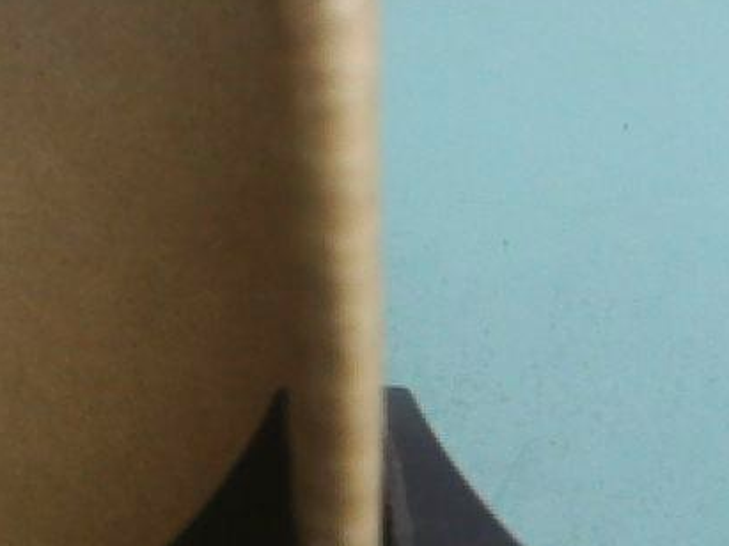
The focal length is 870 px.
what is distance of the surface at (66, 199) to the camera
160 millimeters

what is distance of the surface at (210, 344) to the camera
169 millimeters

what is distance of the surface at (282, 490) to the camera
92 millimeters

what is distance of the surface at (87, 399) to the camera
171 millimeters

what is distance of the surface at (66, 112) to the camera
155 millimeters

what is distance of the surface at (226, 516) to the camera
87 millimeters

